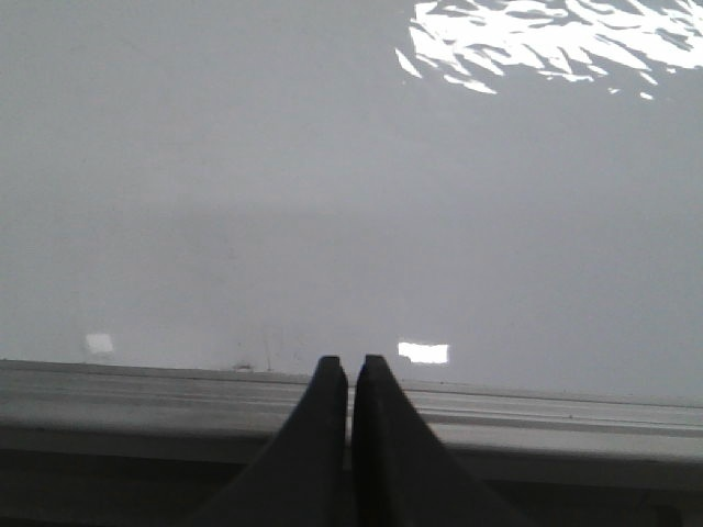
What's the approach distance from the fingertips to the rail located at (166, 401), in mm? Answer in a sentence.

Along the gripper's pointing direction, the rail located at (166, 401) lies ahead of the fingertips by 42 mm.

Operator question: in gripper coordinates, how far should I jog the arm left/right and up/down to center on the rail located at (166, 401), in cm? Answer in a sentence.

The alignment correction needed for the rail located at (166, 401) in the end effector's frame is 5.5 cm left and 3.2 cm down.

